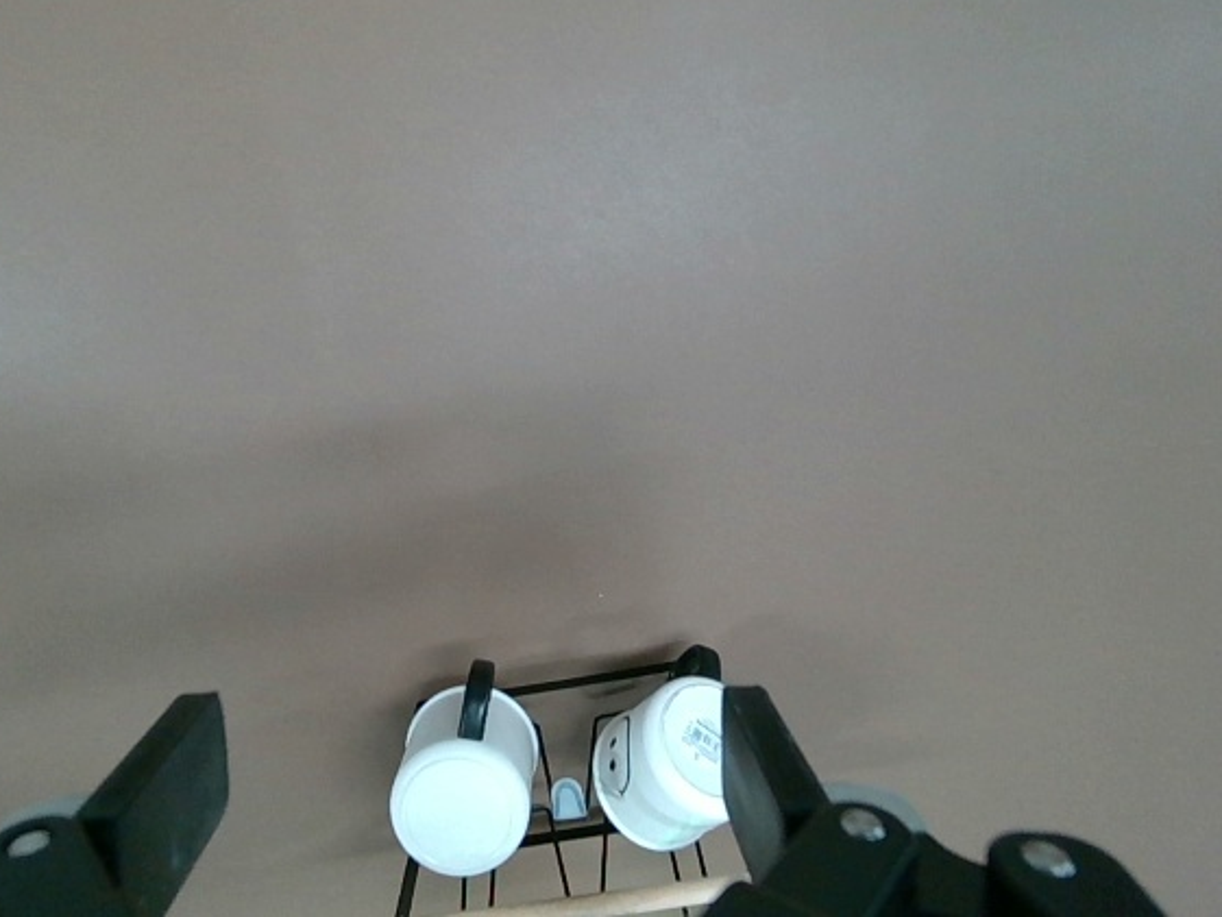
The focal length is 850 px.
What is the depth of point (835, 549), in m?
0.644
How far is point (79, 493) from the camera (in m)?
0.643
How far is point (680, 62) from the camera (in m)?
0.595
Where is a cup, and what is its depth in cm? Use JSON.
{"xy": [460, 798], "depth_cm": 52.0}
